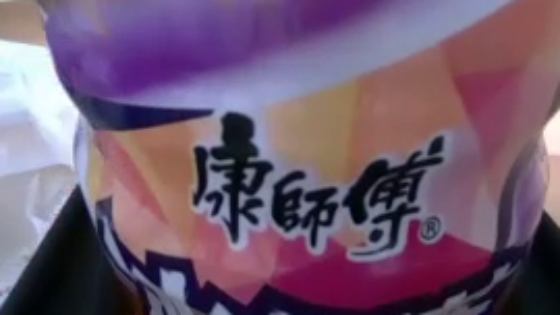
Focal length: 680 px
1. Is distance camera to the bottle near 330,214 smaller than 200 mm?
yes
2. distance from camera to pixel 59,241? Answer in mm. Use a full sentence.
The camera is separated from pixel 59,241 by 97 mm.
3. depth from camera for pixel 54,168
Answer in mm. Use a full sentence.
The range from the camera to pixel 54,168 is 491 mm.
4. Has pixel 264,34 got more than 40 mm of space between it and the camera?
yes
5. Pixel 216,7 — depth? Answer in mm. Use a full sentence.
Seen from the camera, pixel 216,7 lies at a depth of 62 mm.
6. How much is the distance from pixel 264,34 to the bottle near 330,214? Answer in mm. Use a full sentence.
Going straight from pixel 264,34 to the bottle near 330,214 covers 20 mm.
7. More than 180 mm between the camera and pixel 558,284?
no
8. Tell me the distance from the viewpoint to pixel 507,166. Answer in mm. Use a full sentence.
Pixel 507,166 is at a depth of 74 mm.
